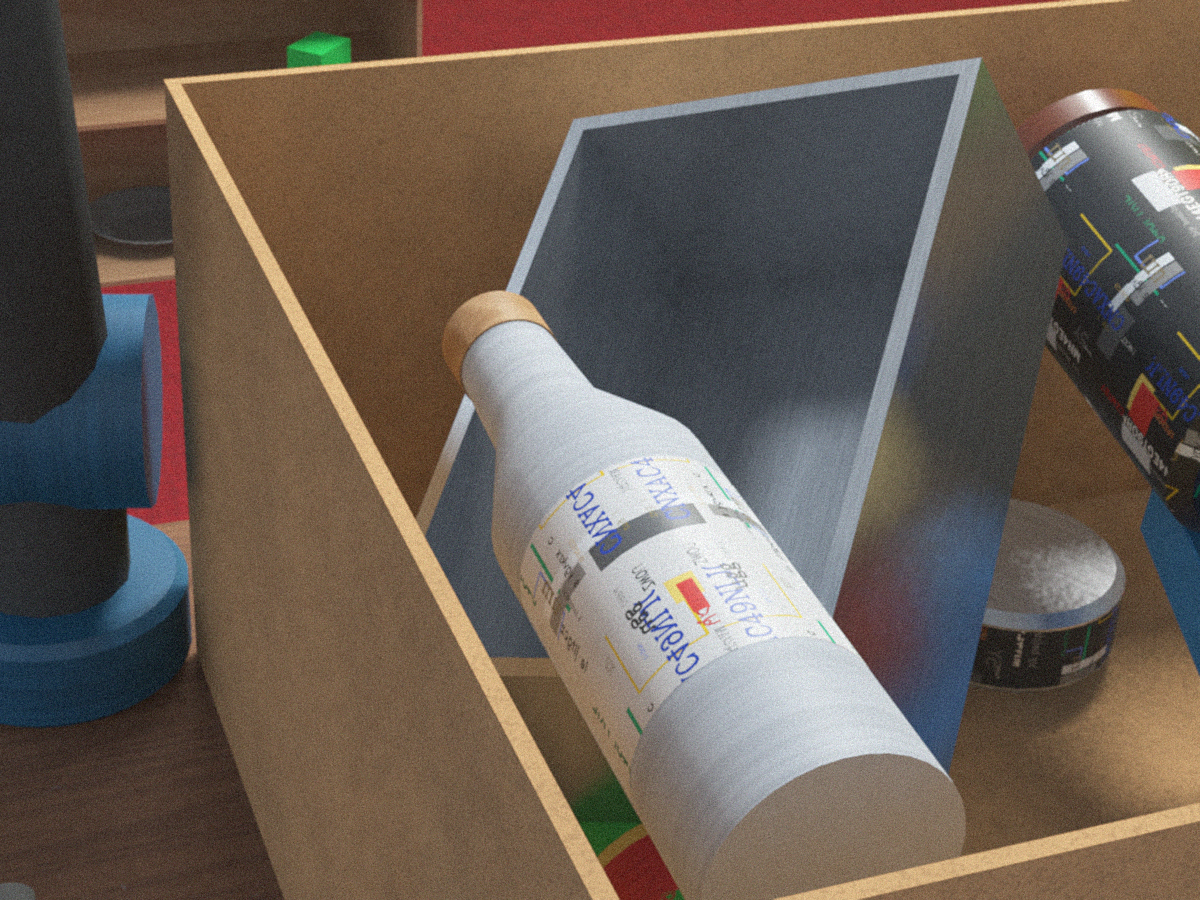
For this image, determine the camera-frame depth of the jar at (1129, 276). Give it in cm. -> About 69.2 cm
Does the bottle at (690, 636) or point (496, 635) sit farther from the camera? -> Point (496, 635)
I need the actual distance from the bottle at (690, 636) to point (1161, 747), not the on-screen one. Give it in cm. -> About 35.4 cm
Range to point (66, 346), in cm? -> About 68.9 cm
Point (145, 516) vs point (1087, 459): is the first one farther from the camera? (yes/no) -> Yes
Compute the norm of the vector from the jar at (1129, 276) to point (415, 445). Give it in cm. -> About 25.4 cm
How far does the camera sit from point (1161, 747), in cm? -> About 77.4 cm
